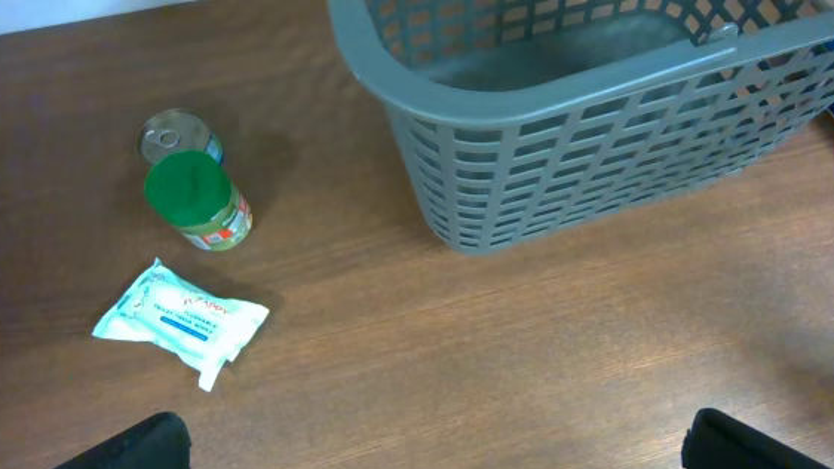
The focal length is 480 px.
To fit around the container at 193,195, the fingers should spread 6.2 cm.
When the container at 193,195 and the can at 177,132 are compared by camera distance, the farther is the can.
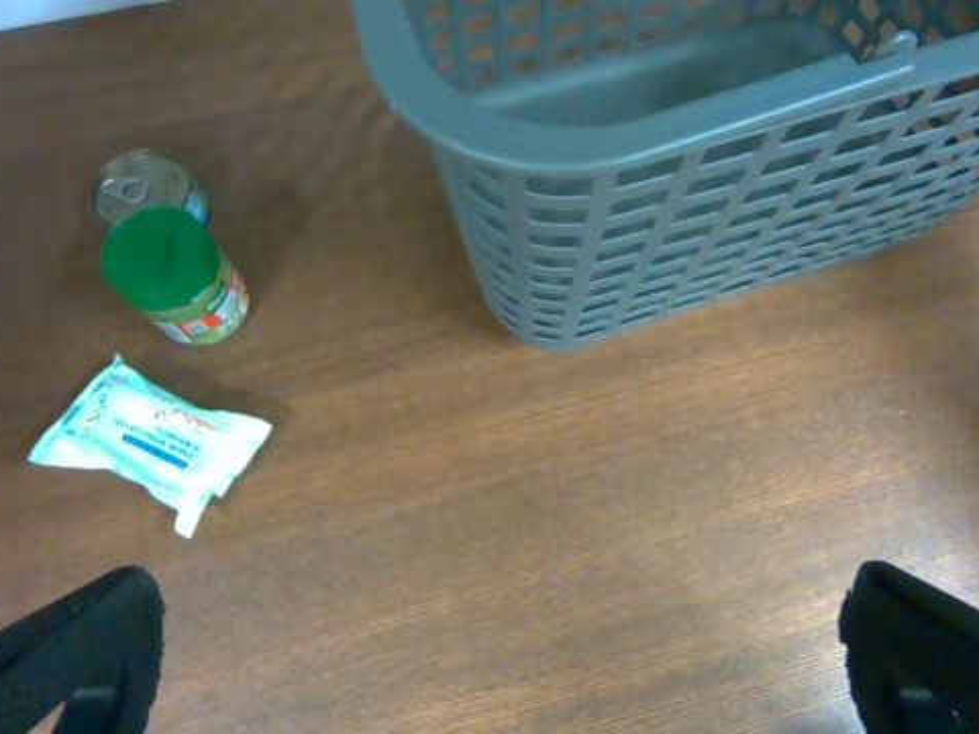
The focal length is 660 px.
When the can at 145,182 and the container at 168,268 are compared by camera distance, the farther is the can.
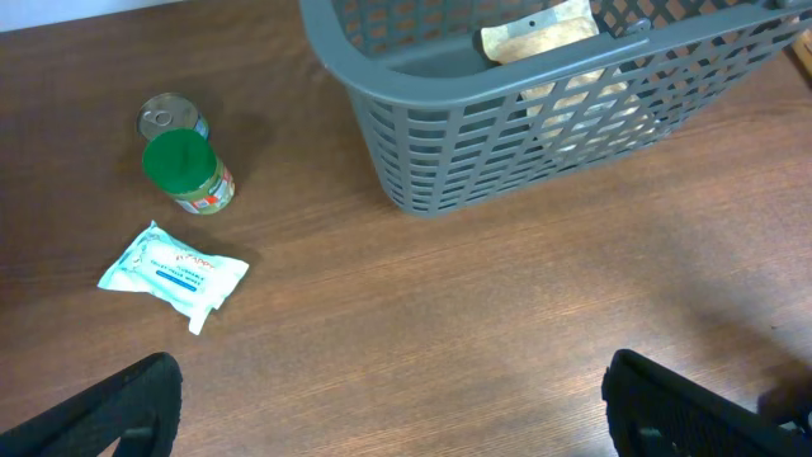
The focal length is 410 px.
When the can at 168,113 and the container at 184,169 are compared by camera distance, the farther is the can.
